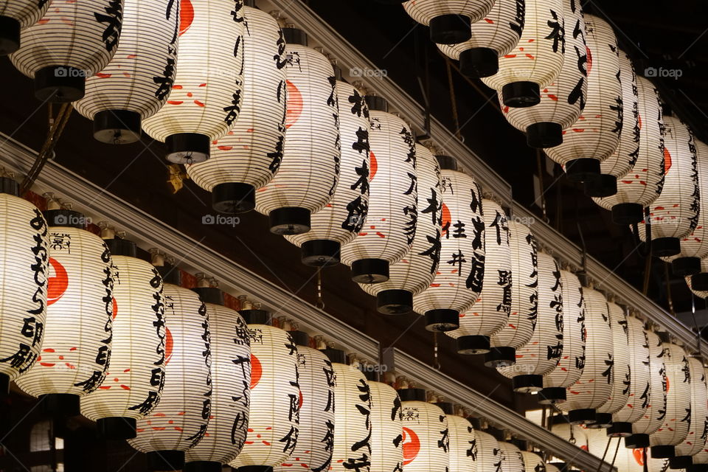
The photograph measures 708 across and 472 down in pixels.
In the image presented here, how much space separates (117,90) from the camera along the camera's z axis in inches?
137

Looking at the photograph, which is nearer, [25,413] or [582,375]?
[25,413]

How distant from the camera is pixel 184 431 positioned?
4.31 metres

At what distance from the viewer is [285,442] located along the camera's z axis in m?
4.87

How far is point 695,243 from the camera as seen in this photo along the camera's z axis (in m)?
8.18

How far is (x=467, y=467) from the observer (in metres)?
6.56

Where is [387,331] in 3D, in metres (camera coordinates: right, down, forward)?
(0.22, 0.63, 7.67)

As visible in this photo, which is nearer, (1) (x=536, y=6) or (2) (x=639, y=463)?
(1) (x=536, y=6)

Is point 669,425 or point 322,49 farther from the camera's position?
point 669,425

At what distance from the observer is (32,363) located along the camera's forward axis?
11.4 feet

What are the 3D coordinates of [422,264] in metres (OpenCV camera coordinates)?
(0.31, 0.13, 5.22)

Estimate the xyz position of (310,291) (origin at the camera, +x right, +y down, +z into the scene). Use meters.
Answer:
(-0.26, 0.33, 6.82)

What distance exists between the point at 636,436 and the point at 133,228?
198 inches

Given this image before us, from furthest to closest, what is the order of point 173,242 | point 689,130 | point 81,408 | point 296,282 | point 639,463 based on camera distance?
1. point 639,463
2. point 689,130
3. point 296,282
4. point 173,242
5. point 81,408

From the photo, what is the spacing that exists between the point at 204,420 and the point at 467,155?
116 inches

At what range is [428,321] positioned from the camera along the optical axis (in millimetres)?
5660

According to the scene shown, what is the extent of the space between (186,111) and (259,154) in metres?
0.34

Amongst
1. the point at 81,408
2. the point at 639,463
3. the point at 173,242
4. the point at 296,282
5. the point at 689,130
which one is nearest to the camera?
the point at 81,408

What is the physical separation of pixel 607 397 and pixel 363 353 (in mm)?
1851

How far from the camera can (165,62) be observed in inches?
139

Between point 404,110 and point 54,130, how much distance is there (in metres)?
2.39

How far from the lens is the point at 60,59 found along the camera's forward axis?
10.6ft

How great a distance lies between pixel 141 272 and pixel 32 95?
132cm
